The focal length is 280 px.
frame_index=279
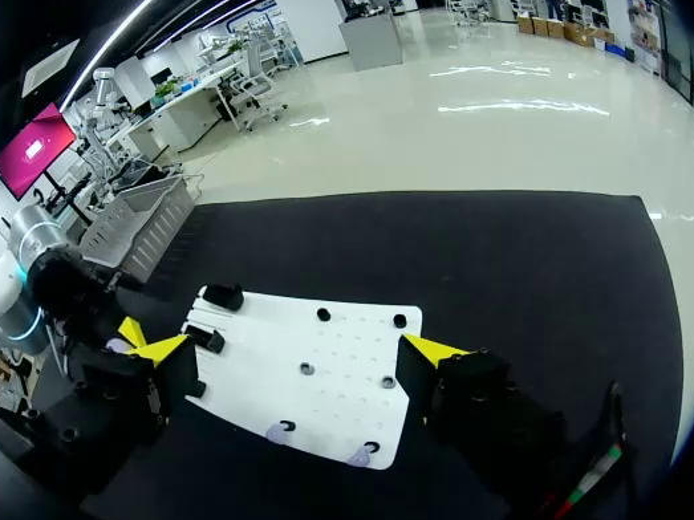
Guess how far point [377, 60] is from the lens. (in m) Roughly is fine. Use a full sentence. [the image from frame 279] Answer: The camera sees point [377, 60] at a depth of 3.0 metres.
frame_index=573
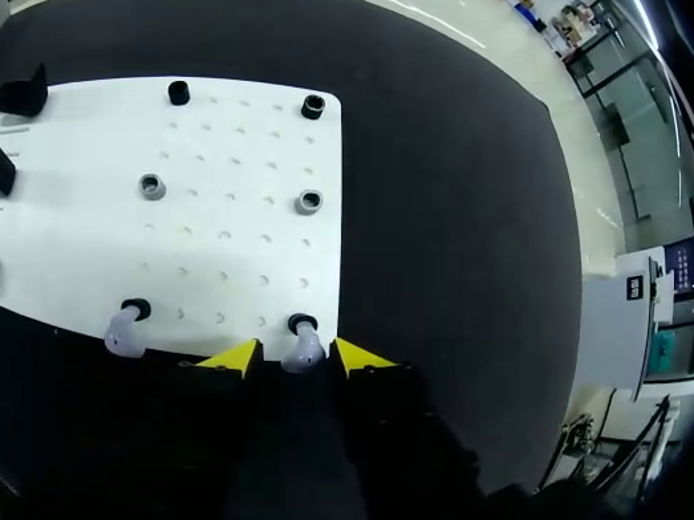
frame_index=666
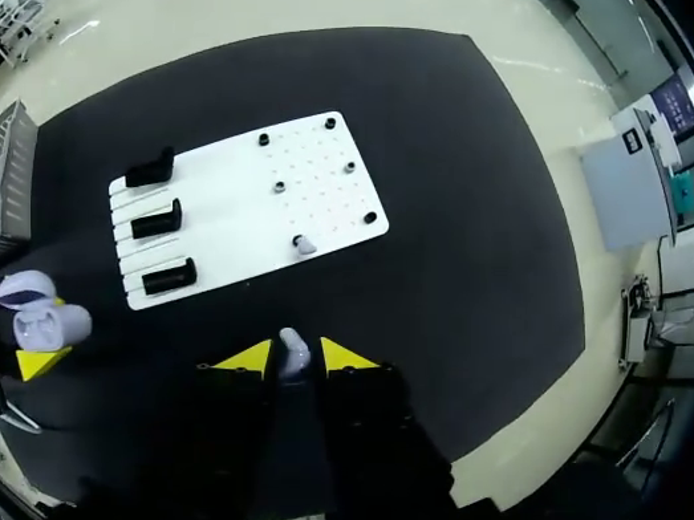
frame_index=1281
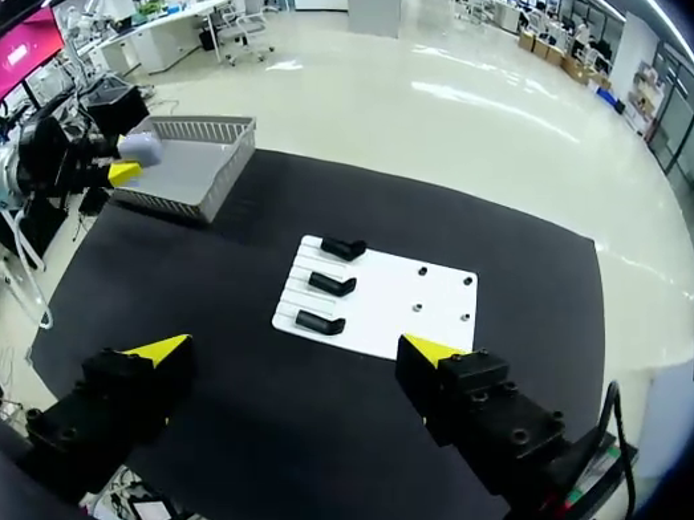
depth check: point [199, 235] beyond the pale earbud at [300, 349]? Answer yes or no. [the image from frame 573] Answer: Yes
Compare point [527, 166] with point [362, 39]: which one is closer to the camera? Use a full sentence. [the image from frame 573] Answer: Checking point [527, 166] against point [362, 39], the one with less depth is point [362, 39].
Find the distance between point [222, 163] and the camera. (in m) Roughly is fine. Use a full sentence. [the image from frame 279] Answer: Point [222, 163] sits 2.5 metres from the camera.
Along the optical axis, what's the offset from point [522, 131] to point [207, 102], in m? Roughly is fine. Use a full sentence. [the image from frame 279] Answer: The range offset of point [207, 102] beyond point [522, 131] is 1.8 metres.
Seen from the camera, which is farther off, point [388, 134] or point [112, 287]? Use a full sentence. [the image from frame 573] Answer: Of point [388, 134] and point [112, 287], the one with the larger depth is point [388, 134].
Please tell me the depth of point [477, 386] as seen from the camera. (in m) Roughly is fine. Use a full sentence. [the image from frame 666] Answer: The camera is separated from point [477, 386] by 0.3 metres.
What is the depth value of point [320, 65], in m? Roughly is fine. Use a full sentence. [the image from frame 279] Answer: Point [320, 65] sits 4.0 metres from the camera.
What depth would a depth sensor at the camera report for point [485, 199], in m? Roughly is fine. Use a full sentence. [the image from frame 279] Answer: Looking through the camera, point [485, 199] is about 0.3 metres away.
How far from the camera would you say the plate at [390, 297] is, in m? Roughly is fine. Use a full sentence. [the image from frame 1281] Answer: Along the camera's viewing axis, the plate at [390, 297] is 0.4 metres out.
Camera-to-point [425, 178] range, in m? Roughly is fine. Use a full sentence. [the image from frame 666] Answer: From where the picture was taken, point [425, 178] is about 0.3 metres away.
